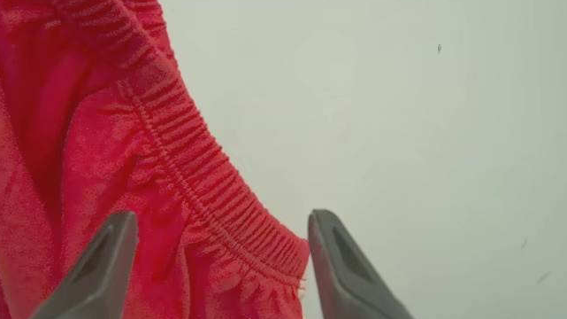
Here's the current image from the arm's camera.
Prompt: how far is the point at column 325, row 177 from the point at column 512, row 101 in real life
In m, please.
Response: 0.235 m.

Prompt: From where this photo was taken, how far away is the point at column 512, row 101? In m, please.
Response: 0.513 m.

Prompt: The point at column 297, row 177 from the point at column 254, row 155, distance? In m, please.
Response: 0.073 m.

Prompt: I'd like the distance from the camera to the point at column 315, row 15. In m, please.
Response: 0.569 m.

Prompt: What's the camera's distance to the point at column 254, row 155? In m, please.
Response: 0.638 m.

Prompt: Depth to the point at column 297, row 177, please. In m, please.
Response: 0.621 m.

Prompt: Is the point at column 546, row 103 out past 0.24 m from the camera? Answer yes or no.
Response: Yes.

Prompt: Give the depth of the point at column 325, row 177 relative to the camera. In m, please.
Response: 0.607 m.

